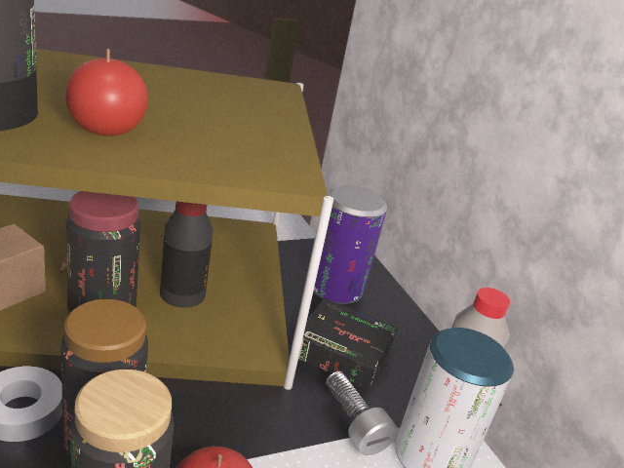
What's the distance to the can at pixel 349,244 from the camera position?
A. 460 mm
B. 705 mm
C. 1080 mm

B.

Please tell me the depth of the surface at 335,217 as seen from the camera.
A. 3094 mm
B. 1470 mm
C. 698 mm
D. 332 mm

C.

The bolt at pixel 366,421 is how far from the camera?
A. 555 mm
B. 335 mm
C. 203 mm

A.

